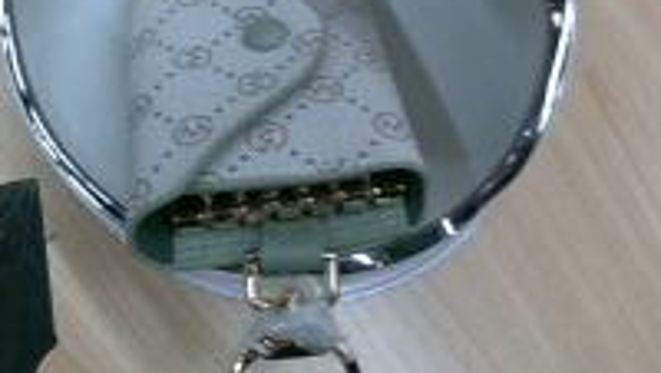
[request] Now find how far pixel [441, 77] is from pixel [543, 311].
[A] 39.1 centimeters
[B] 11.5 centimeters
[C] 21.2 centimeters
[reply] B
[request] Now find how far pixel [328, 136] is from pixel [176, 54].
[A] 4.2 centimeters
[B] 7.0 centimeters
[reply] A
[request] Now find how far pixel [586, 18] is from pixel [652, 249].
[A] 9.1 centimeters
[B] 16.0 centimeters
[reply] A
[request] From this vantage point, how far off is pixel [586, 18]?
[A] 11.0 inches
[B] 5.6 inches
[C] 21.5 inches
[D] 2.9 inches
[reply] A
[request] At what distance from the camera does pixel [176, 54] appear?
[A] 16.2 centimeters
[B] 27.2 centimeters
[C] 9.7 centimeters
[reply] A
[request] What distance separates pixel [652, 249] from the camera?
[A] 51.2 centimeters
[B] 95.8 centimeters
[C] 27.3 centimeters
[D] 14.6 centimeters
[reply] C
